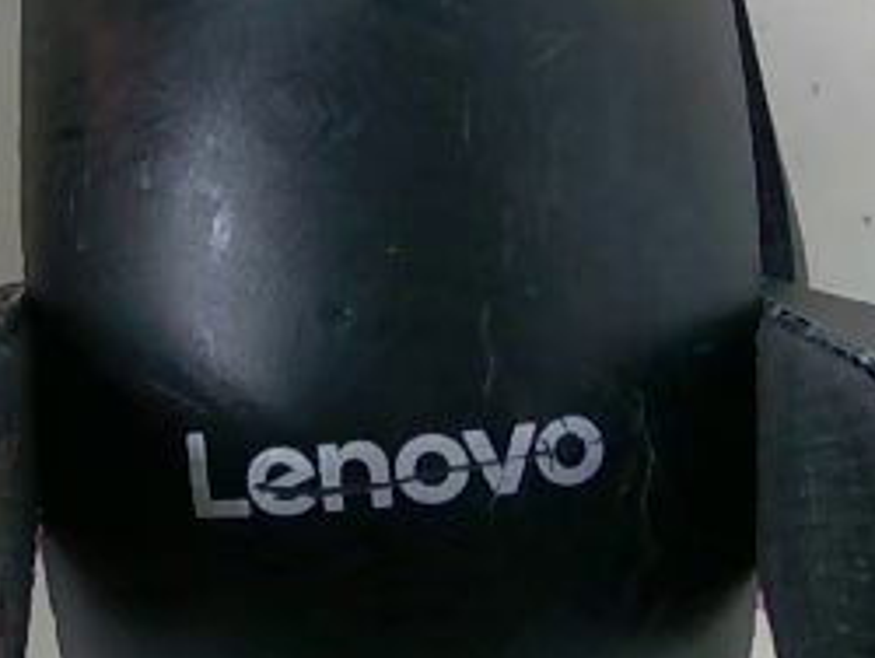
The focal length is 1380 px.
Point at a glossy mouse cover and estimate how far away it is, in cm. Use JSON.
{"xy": [390, 201], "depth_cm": 8.5}
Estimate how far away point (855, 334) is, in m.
0.08
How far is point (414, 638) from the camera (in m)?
0.08
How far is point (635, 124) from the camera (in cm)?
9.0
